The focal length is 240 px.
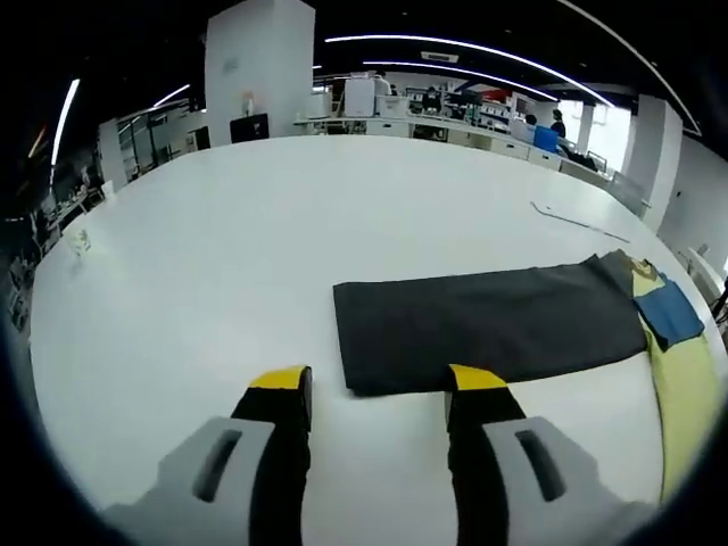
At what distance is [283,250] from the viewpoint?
22.4 cm

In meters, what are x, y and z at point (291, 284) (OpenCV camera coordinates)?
(-0.068, 0.014, 0.187)

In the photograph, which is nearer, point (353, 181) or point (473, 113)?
point (353, 181)

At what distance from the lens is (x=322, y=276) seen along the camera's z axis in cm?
19.6

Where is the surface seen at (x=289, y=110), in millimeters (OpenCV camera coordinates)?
(-919, -1688, 2066)

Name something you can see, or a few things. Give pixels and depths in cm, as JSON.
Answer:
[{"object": "grey sleeve", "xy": [490, 324], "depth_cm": 15.8}, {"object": "white table", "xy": [205, 261], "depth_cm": 20.7}]

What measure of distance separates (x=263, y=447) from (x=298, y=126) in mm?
2751

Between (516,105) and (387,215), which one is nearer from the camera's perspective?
(387,215)

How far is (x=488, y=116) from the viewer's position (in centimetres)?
422.8

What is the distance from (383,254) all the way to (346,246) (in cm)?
3.8

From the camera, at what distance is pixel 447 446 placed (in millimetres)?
96

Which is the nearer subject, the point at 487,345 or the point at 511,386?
the point at 511,386

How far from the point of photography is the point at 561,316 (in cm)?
16.2

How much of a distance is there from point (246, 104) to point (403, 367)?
2.64 m

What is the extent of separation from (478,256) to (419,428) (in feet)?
0.59

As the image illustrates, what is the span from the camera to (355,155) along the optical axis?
22.11 inches

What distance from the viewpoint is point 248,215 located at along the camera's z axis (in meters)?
0.28

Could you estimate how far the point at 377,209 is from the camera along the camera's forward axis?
0.30 metres
